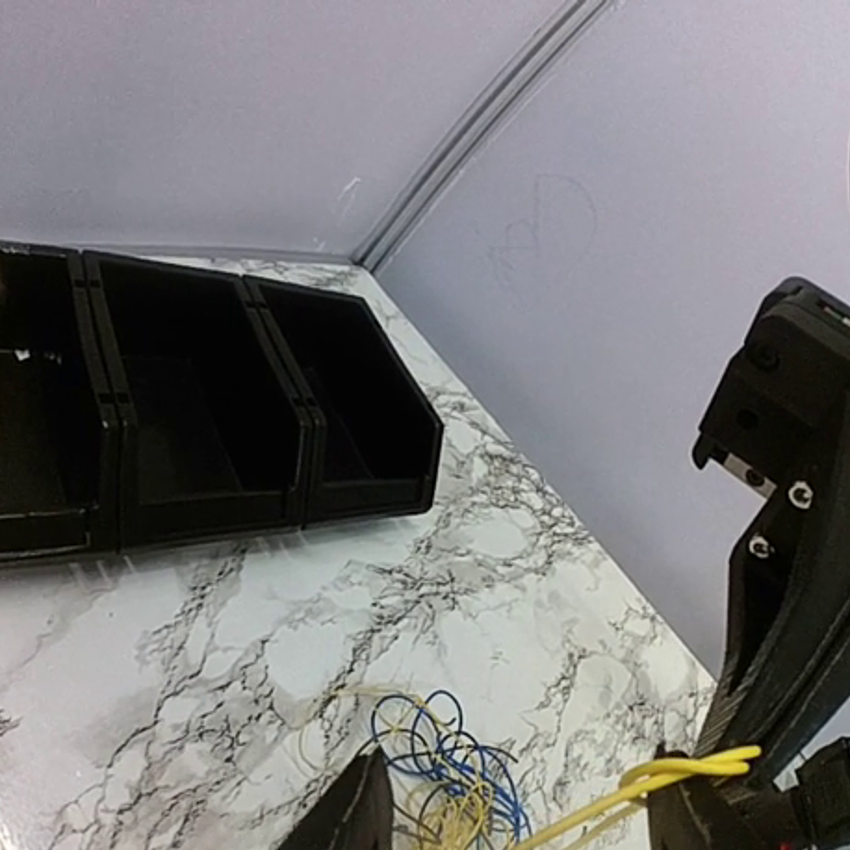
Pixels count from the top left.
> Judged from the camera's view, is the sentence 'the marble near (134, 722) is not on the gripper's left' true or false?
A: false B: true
A
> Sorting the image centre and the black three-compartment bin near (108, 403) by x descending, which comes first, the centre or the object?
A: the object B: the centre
B
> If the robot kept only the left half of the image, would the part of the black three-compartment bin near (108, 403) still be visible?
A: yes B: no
A
